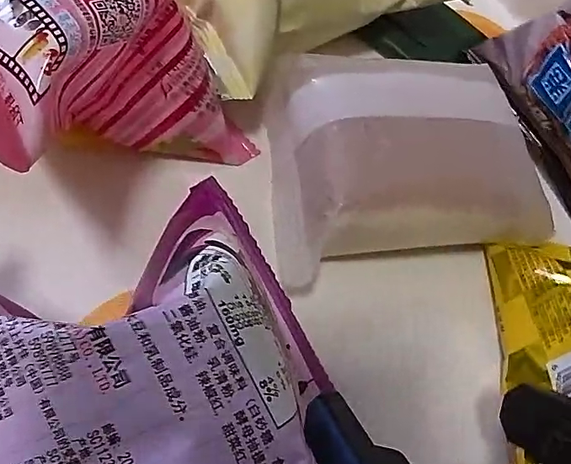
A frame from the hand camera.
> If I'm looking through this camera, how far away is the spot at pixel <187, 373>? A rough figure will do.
The spot at pixel <187, 373> sits 9 cm from the camera.
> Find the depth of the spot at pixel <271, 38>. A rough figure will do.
The spot at pixel <271, 38> lies at roughly 18 cm from the camera.
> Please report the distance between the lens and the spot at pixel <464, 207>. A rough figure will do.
From the look of it, the spot at pixel <464, 207> is 17 cm from the camera.
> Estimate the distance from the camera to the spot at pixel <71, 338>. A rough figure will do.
The camera's distance to the spot at pixel <71, 338> comes out to 8 cm.
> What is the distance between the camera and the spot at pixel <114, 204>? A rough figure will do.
The spot at pixel <114, 204> sits 18 cm from the camera.
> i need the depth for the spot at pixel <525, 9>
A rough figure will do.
The range from the camera to the spot at pixel <525, 9> is 25 cm.
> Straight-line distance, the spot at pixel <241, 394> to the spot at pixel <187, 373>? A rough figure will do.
Measured in 3D, the distance from the spot at pixel <241, 394> to the spot at pixel <187, 373> is 1 cm.
